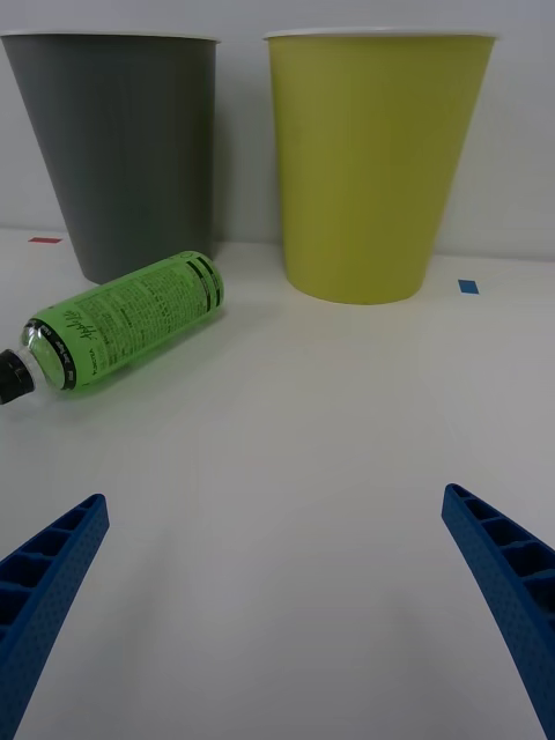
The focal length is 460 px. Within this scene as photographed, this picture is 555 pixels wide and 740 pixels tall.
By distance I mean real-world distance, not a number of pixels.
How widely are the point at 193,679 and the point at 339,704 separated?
5.9 centimetres

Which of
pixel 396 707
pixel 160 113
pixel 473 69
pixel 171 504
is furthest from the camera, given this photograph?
pixel 160 113

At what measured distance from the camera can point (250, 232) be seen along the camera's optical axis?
2.048 ft

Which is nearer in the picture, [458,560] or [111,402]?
[458,560]

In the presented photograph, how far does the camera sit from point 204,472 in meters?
0.28

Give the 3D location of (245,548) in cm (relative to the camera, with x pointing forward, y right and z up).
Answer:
(23.4, -1.6, -9.2)

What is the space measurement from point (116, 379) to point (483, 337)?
12.83 inches

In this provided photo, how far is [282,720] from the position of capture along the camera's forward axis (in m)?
0.17

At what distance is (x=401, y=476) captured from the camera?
0.28 meters

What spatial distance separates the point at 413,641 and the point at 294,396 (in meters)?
0.18

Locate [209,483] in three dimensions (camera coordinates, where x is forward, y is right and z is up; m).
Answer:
(0.269, -0.039, -0.067)

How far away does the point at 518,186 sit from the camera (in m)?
0.54

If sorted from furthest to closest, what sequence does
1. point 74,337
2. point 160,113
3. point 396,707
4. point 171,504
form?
1. point 160,113
2. point 74,337
3. point 171,504
4. point 396,707

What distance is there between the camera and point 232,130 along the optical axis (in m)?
0.55

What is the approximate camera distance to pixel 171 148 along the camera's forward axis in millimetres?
430

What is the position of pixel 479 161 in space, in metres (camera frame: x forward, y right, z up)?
(0.532, 0.241, 0.248)

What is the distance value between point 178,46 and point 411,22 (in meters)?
0.25

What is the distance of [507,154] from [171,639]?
58.6 centimetres

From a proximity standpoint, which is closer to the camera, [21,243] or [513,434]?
[513,434]

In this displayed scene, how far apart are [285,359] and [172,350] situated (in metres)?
0.10

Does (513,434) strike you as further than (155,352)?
No

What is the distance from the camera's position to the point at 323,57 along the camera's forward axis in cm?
34.8

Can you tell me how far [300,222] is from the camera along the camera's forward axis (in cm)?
45.0
